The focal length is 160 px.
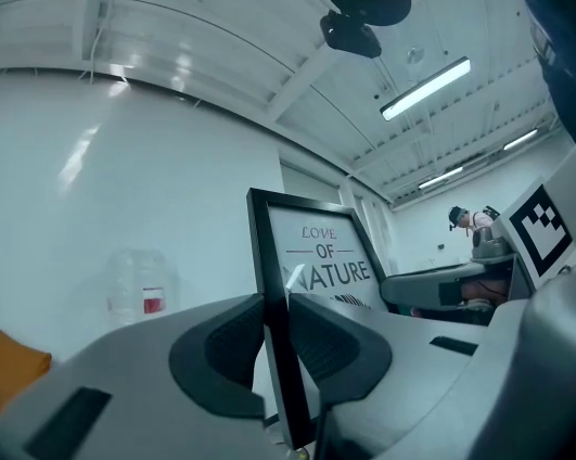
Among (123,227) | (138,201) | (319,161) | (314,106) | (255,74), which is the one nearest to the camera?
(123,227)

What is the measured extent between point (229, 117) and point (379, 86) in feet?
5.794

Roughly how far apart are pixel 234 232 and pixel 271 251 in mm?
1065

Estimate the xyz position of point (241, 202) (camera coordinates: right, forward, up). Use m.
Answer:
(-0.359, 1.207, 0.212)

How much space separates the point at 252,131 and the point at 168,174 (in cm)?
95.7

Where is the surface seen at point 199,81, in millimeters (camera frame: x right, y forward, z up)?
(-836, 1066, 1417)

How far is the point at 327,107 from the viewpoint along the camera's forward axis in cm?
168.0

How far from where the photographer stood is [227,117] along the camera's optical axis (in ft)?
4.113

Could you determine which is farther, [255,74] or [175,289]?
[255,74]

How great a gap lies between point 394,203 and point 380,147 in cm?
246.2

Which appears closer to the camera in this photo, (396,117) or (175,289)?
(175,289)

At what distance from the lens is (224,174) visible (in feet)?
3.734

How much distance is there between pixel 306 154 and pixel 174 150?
1.713 meters

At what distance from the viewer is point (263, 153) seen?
4.869ft

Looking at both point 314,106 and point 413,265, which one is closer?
point 314,106

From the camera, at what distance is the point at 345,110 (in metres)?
1.727

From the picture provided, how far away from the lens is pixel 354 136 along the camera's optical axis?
2200 mm

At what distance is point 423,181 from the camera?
11.490 feet

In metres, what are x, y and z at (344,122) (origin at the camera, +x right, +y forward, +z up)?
(0.800, 1.918, 1.465)

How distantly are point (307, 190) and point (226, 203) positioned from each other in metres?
1.329

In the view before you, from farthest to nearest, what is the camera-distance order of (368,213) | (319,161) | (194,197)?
(368,213) > (319,161) > (194,197)

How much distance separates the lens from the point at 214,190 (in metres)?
1.059

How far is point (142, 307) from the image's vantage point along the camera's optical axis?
438 millimetres
